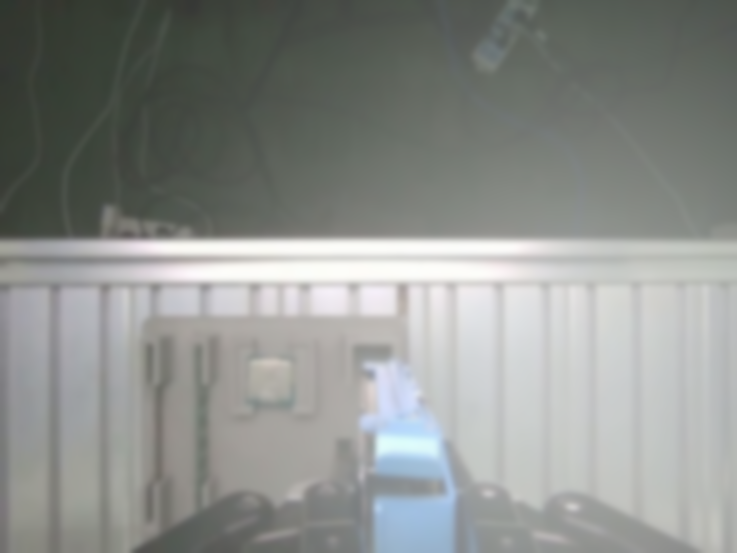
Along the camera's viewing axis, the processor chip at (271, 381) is 34.8 cm out.
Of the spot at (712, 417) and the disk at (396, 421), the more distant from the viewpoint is the spot at (712, 417).
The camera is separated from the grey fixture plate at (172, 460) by 35.5 cm.
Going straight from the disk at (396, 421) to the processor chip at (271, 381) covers 22.5 cm.
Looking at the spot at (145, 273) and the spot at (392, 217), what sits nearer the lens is the spot at (145, 273).
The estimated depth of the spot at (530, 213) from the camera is 123.0 cm.
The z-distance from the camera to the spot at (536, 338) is 38.0 cm.
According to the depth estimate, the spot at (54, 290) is 36.3 cm from the camera.
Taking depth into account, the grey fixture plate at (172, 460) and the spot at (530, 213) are 110.6 cm apart.
